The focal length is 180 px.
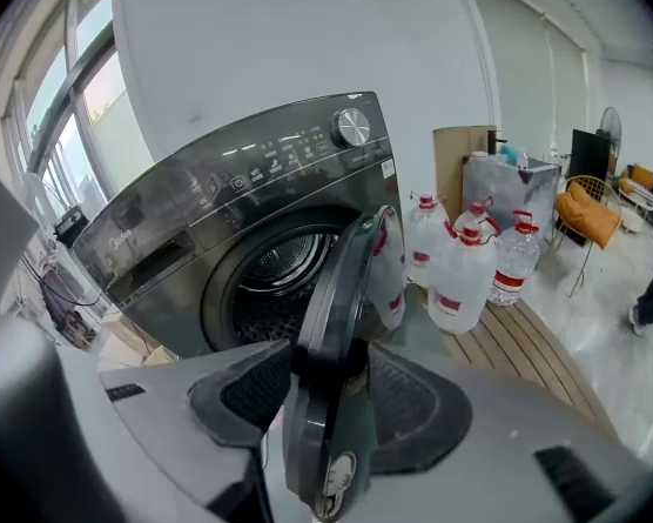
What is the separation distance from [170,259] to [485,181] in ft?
4.84

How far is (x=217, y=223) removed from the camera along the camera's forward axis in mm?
216

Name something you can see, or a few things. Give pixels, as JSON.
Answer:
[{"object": "door", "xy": [344, 297]}]

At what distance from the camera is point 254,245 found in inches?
10.05

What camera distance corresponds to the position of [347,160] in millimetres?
273

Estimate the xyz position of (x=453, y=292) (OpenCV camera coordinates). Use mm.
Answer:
(490, 122, 591)

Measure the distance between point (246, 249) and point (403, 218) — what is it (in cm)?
85.1

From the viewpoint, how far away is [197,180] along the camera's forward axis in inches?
7.19

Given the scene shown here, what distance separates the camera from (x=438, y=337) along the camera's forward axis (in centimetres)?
67.3

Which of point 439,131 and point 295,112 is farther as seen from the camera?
point 439,131

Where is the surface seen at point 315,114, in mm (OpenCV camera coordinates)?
(-18, -220, 217)

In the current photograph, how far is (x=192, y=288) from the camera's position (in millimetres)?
228

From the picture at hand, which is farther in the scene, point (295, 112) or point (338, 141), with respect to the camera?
point (338, 141)

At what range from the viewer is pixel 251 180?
215 millimetres

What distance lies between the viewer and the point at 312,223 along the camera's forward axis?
29.2cm

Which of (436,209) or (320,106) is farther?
(436,209)

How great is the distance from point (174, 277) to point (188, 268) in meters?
0.03

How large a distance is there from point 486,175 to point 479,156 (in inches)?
6.28
